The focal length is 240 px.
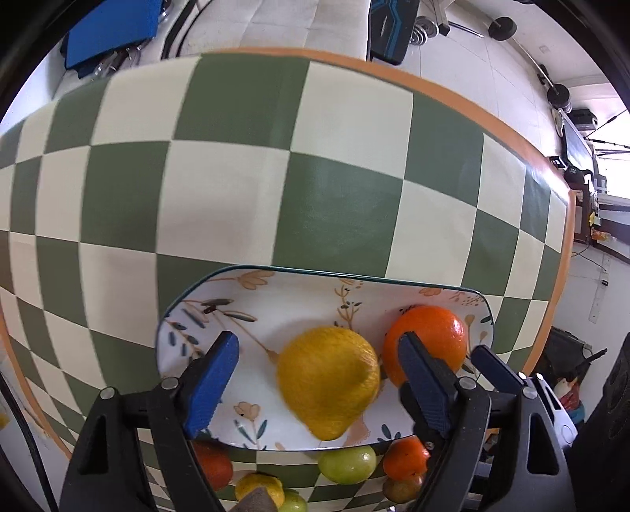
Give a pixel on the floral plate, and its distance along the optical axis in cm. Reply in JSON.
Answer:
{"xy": [276, 302], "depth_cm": 14.7}

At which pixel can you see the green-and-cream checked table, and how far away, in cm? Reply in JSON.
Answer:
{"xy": [220, 188], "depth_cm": 13.6}

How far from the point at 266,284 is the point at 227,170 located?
0.245ft

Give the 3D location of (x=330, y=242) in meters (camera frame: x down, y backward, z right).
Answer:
(-0.016, -0.157, 0.009)

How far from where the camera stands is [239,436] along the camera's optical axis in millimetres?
157

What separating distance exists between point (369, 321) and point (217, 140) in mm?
158

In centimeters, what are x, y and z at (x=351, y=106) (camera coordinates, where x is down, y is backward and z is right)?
(-10.9, -13.6, 2.3)

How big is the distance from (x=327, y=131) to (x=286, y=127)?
0.027 m

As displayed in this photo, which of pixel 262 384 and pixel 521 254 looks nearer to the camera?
pixel 262 384

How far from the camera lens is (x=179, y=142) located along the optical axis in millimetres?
122

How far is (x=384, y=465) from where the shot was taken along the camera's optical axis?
0.697 feet

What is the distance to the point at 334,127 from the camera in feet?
0.455

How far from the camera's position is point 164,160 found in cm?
12.3

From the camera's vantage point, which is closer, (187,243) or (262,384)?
(187,243)

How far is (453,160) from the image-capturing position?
0.159m

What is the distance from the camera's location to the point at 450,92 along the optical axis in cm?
15.2

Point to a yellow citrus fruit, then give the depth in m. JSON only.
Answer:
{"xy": [329, 379], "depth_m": 0.108}

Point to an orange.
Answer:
[427, 342]

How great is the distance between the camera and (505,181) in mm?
173

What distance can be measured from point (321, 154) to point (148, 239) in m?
0.128

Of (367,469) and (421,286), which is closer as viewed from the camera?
(421,286)
